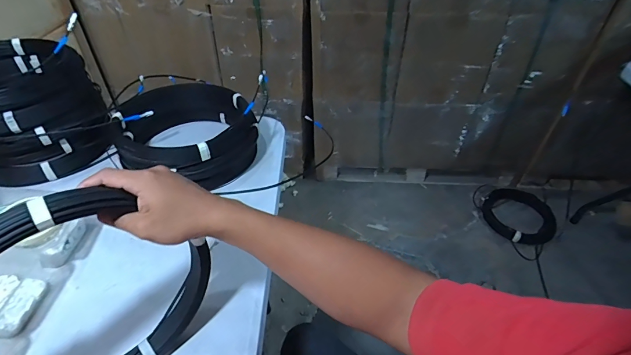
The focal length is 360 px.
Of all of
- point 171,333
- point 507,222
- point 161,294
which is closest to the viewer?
point 171,333

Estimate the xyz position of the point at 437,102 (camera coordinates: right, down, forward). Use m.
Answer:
(0.492, -0.302, 1.443)

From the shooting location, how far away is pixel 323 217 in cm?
159.4

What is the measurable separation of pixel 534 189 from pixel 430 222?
0.525m

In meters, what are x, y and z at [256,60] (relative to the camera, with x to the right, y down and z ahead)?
(-0.228, -0.451, 1.380)

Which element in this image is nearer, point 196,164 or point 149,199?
point 149,199

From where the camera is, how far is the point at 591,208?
4.905 ft

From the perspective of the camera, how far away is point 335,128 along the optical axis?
1559mm

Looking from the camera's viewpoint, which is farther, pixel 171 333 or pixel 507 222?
pixel 507 222

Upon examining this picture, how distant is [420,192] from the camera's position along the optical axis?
1.717m

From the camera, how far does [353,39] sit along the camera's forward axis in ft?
4.182

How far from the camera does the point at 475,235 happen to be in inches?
58.69

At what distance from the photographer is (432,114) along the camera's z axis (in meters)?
1.497

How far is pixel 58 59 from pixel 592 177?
79.88 inches

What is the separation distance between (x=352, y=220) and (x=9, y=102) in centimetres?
121.7

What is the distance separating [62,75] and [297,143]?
1025 millimetres

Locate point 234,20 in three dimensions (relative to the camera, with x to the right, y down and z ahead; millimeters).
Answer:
(-291, -564, 1281)

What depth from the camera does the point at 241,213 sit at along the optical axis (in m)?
0.393

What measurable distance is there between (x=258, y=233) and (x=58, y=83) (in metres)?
0.567

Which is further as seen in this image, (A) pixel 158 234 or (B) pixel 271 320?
(B) pixel 271 320

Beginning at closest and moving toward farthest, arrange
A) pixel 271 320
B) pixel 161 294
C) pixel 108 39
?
pixel 161 294
pixel 271 320
pixel 108 39

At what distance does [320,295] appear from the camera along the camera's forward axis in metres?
0.408

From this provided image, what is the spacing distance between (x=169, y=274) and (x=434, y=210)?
1.328 meters
